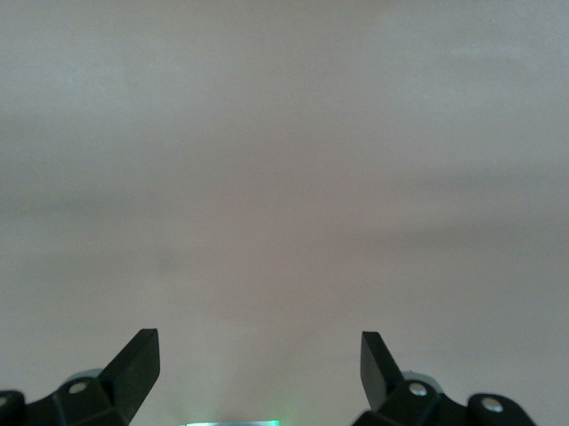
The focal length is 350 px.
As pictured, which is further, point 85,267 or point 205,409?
point 205,409

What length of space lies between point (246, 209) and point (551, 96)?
47.7 centimetres

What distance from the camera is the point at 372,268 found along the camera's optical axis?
567 mm

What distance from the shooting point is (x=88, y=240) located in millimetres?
552

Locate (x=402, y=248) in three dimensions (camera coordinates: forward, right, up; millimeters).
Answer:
(557, 187, -55)

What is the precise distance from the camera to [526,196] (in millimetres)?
533

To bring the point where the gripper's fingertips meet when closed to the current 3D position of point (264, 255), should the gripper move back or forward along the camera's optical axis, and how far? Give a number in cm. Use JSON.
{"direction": "forward", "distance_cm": 39.6}

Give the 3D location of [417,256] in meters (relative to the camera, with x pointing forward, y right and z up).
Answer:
(0.561, 0.214, -0.070)

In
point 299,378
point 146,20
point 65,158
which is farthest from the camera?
point 299,378

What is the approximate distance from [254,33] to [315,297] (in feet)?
1.37

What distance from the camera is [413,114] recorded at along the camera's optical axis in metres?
0.50

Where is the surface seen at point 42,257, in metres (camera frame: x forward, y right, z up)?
(0.560, -0.402, -0.072)

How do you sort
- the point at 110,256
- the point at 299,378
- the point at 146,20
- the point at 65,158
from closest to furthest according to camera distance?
1. the point at 146,20
2. the point at 65,158
3. the point at 110,256
4. the point at 299,378

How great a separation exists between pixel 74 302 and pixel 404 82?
63.8cm

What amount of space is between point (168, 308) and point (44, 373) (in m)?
0.28

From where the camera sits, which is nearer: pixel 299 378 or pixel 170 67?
pixel 170 67

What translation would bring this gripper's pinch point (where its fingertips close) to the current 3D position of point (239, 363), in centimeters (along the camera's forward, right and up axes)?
(45.6, -7.4, -21.0)

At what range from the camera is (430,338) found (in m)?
0.60

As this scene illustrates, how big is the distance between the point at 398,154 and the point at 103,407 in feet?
1.62

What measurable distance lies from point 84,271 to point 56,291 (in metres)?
0.07

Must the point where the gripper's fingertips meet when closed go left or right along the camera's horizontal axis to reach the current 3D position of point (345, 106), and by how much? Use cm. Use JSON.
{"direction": "right", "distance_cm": 9.5}

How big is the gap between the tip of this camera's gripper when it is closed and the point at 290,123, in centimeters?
39.0

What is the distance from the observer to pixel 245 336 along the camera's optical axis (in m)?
0.60

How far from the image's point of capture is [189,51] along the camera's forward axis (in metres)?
0.47

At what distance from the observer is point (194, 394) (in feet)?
2.10

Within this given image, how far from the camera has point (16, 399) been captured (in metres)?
0.11

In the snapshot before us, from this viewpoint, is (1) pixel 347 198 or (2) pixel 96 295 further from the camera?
(2) pixel 96 295
